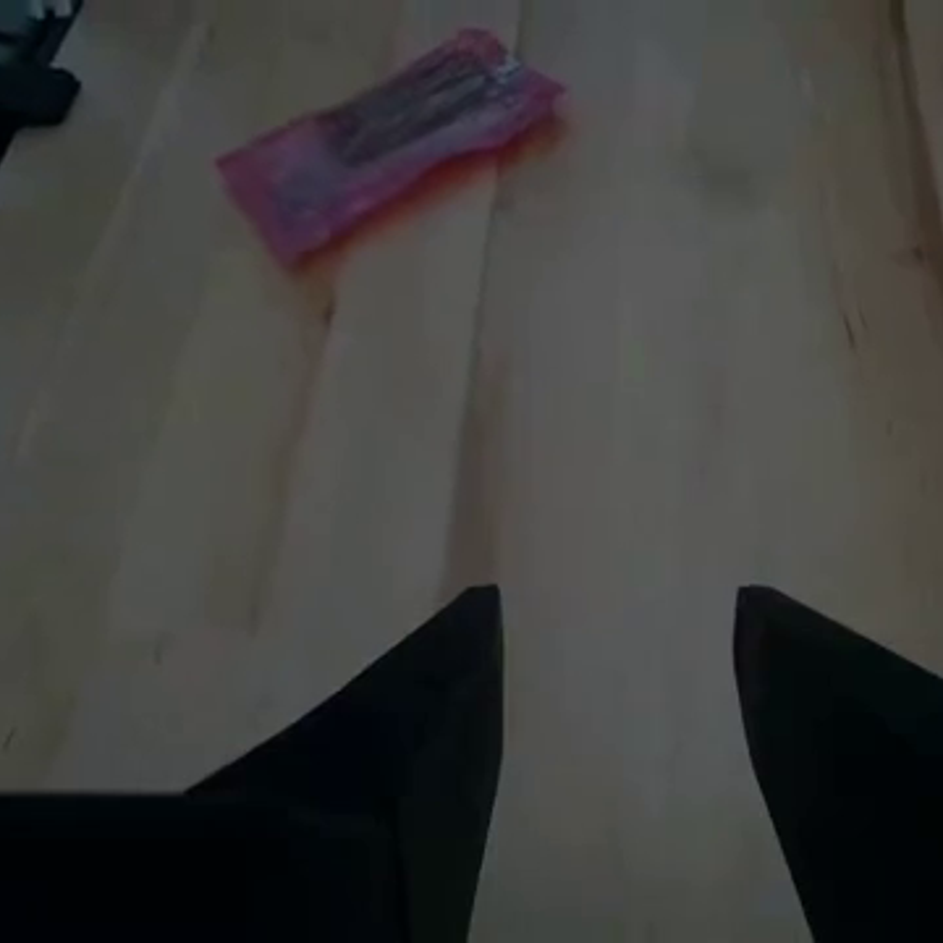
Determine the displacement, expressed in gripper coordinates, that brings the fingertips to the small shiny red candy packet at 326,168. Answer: left: 8.6 centimetres, up: 5.3 centimetres, forward: 21.1 centimetres
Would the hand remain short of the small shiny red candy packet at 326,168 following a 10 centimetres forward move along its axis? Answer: yes
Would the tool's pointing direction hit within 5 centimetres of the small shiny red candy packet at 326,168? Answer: no
